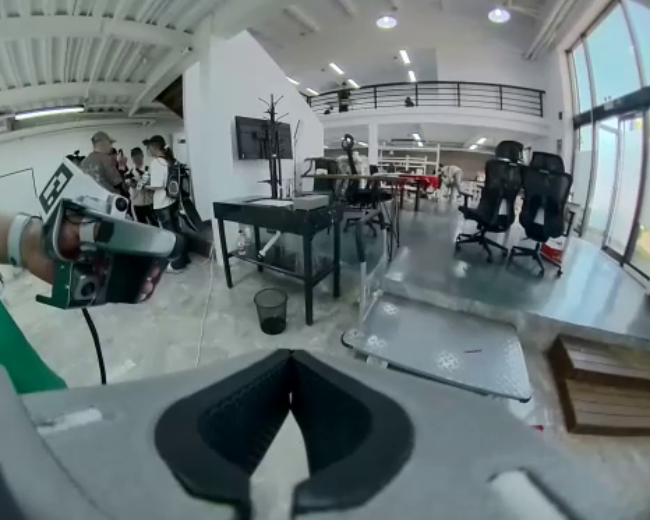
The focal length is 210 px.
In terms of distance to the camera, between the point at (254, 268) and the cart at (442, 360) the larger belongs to the point at (254, 268).
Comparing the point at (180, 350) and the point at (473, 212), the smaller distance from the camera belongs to the point at (180, 350).
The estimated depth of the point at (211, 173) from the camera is 188cm.
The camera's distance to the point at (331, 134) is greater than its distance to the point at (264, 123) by 382cm.
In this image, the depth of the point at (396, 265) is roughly 187cm.
